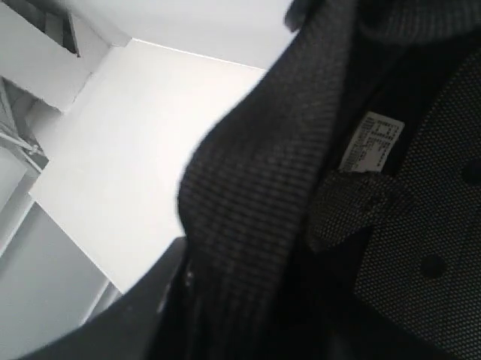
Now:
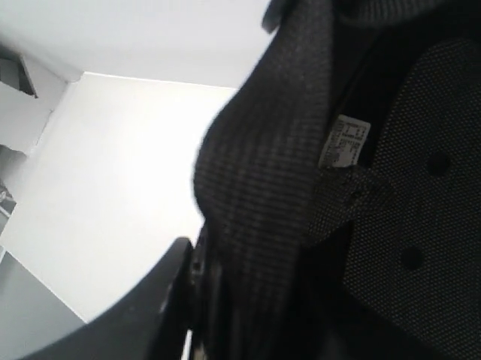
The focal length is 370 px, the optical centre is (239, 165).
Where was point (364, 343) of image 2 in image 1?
on the gripper
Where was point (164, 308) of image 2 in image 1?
on the gripper
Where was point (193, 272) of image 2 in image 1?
on the gripper
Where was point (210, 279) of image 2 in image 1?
on the gripper
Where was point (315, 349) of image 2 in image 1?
on the gripper
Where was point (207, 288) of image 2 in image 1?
on the gripper
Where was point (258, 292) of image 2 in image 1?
on the gripper
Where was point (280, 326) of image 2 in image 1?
on the gripper
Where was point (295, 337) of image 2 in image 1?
on the gripper
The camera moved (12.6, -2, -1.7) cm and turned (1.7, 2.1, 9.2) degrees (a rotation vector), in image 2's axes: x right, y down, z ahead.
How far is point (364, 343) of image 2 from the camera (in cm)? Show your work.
In image 1: it moves with the camera, so can't triangulate
Depth by eye ≈ 6.1 cm
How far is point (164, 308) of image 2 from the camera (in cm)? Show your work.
In image 1: it moves with the camera, so can't triangulate
Depth by eye ≈ 6.9 cm
